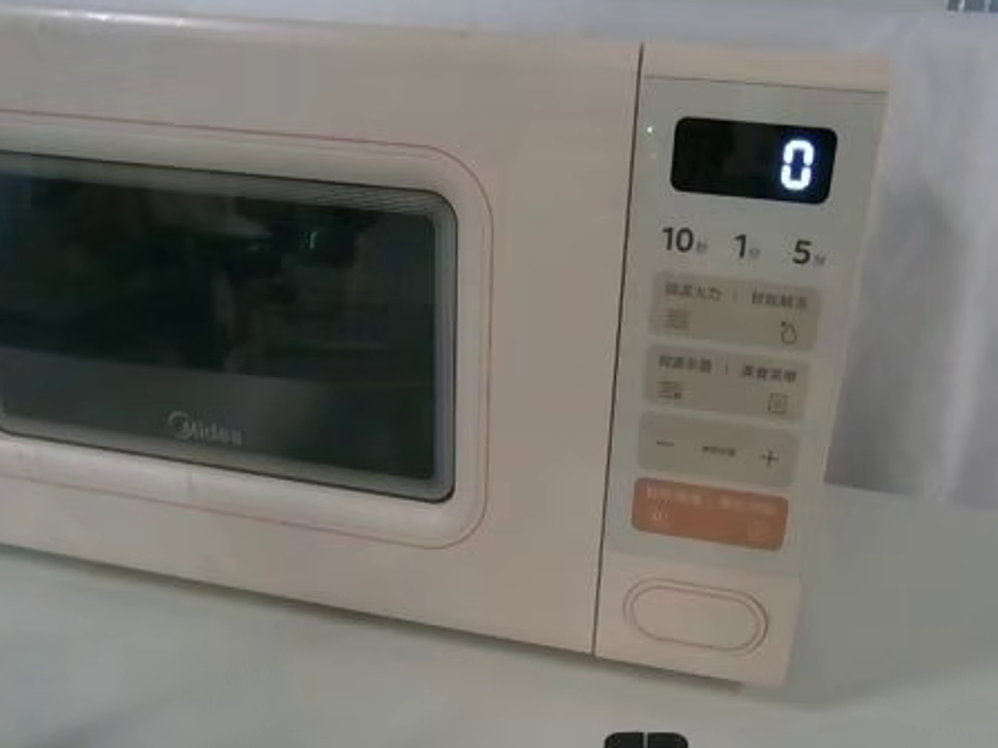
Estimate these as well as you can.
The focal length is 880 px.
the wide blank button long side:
5.9 cm
